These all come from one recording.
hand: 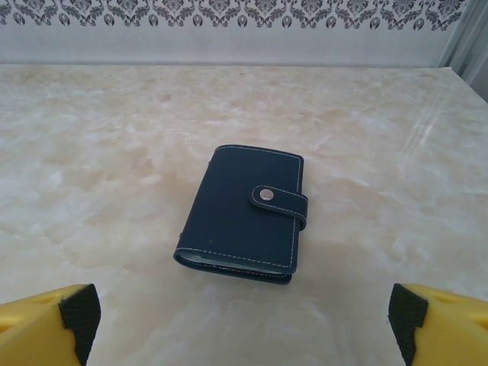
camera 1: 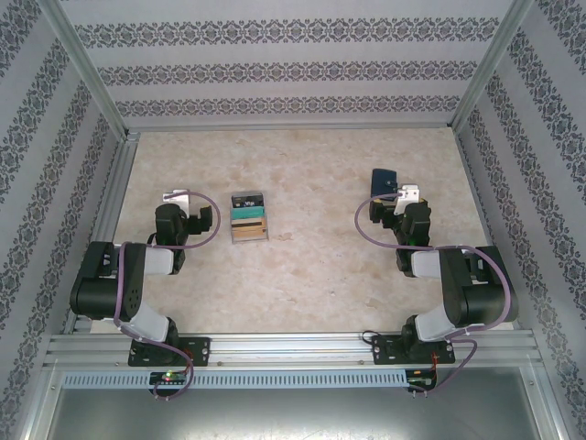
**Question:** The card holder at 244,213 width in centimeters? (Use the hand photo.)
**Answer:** approx. 8.0 centimetres

